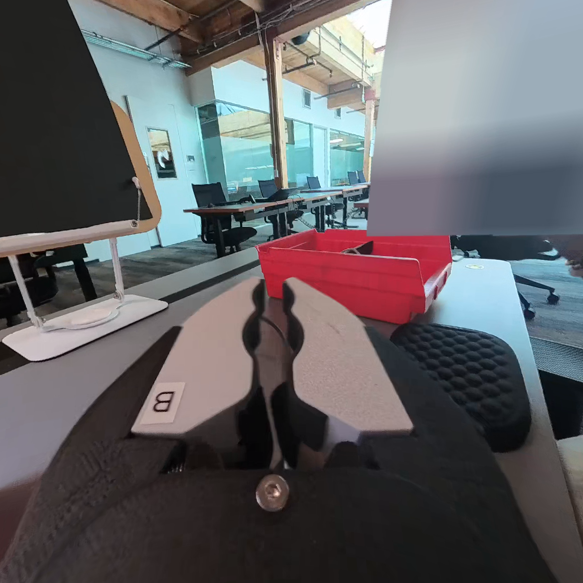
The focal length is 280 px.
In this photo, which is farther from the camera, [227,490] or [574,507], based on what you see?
[574,507]

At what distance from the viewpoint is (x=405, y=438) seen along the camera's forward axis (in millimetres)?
63

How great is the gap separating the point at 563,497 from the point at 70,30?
32.48 inches

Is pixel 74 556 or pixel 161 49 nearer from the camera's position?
pixel 74 556

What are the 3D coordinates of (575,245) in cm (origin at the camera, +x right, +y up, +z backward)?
(21.5, 3.4, -22.9)

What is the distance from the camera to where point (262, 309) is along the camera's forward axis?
123 mm

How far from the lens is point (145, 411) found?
0.065 m

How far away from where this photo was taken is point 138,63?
4379mm

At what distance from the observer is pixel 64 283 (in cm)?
330.0

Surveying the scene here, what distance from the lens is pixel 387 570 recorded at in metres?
0.040

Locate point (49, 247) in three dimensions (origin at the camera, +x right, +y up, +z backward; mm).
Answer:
(-361, 65, -395)

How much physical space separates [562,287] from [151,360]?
10.045 ft

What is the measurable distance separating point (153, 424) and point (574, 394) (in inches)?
20.91

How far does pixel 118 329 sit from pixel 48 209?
0.669ft

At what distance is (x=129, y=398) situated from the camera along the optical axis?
67 mm

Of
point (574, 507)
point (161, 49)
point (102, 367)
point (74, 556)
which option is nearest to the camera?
point (74, 556)

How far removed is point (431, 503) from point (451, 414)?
0.083ft

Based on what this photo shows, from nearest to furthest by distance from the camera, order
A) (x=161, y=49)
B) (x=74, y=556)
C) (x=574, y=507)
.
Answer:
(x=74, y=556) < (x=574, y=507) < (x=161, y=49)

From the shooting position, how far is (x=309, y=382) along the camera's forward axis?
0.074m

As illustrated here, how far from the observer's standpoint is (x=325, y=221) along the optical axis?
16.420 feet

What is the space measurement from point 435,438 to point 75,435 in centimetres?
8.0

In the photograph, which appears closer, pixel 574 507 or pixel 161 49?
pixel 574 507

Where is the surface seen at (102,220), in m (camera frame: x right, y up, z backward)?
(-0.317, 0.118, -0.450)
